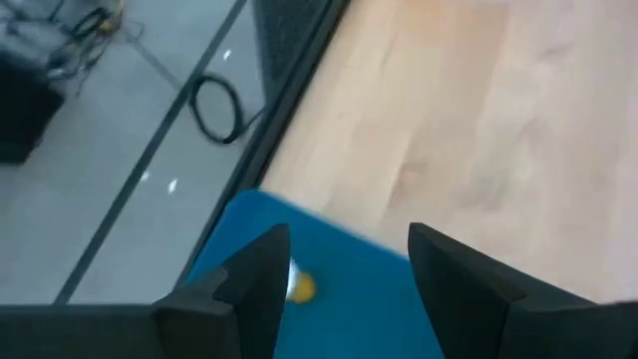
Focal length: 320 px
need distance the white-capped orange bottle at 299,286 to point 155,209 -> 133.2 centimeters
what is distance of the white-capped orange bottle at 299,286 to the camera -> 20.3 centimeters
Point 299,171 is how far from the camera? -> 28.3 centimeters
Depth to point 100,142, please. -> 159.3 centimeters
